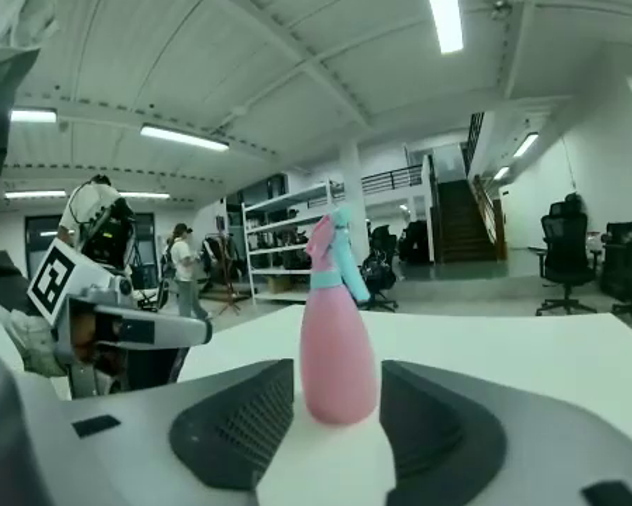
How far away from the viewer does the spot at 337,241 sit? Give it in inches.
7.4
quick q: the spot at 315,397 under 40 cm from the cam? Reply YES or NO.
YES
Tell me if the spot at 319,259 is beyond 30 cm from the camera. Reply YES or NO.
NO
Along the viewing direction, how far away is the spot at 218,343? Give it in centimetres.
47.2
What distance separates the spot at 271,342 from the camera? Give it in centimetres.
46.5
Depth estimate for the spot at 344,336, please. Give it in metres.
0.181
